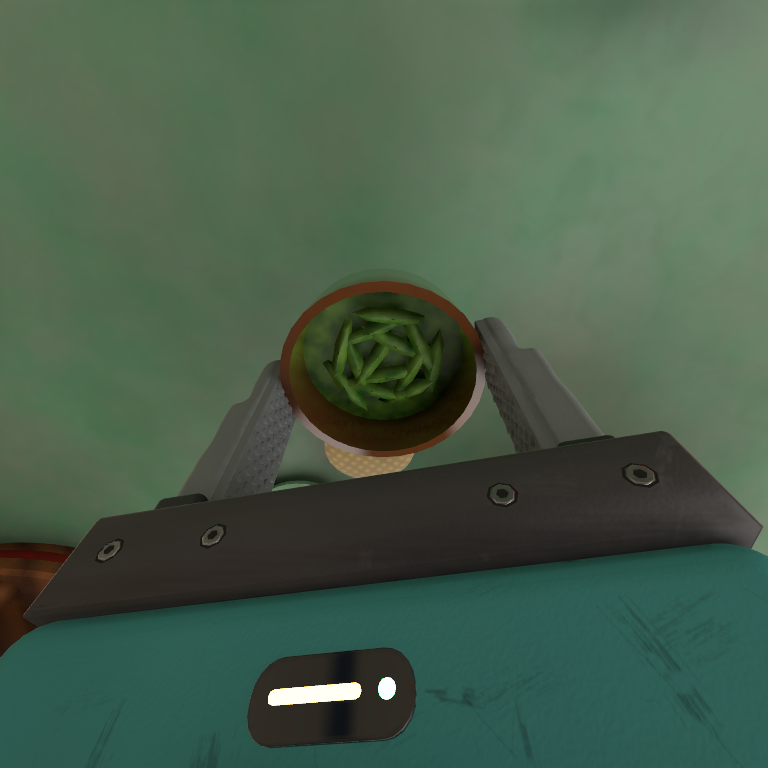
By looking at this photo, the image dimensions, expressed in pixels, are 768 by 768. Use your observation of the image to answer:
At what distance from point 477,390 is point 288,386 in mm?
73

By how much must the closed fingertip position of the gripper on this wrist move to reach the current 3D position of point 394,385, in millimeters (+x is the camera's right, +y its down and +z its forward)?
(5, 11, 10)

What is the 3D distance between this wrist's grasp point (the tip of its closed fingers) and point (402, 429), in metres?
0.035

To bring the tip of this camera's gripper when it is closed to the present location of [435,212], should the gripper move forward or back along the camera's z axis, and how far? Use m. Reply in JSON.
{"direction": "forward", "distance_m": 0.039}

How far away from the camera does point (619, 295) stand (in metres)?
0.216

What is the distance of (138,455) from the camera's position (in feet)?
0.942

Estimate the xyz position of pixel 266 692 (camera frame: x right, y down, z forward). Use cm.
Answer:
(-1.3, 3.5, 4.1)

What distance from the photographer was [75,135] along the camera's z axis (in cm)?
17.3

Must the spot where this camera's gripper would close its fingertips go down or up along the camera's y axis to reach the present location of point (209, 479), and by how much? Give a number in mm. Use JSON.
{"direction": "down", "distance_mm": 35}

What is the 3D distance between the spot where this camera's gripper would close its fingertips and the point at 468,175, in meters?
0.109

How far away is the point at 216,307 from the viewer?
0.722ft

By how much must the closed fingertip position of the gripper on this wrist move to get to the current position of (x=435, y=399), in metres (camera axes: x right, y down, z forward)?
(0.024, 0.017, 0.014)

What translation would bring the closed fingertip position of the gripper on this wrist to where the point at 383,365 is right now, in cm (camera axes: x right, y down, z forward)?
(0.0, 0.2, 0.4)

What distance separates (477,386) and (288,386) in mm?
73

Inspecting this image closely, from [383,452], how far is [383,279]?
0.246 ft

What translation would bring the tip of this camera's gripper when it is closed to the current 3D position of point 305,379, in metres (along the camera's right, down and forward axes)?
(-0.033, 0.008, 0.002)

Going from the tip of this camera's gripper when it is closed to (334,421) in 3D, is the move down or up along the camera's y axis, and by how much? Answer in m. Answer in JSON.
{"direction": "down", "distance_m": 0.027}

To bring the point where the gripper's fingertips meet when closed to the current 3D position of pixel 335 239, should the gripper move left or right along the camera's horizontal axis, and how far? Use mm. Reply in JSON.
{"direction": "left", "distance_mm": 26}

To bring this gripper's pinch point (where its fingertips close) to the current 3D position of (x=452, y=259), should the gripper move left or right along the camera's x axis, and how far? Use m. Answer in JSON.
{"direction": "right", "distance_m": 0.039}

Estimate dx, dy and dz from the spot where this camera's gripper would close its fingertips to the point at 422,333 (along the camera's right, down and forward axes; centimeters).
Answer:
(1.6, -1.1, -0.4)
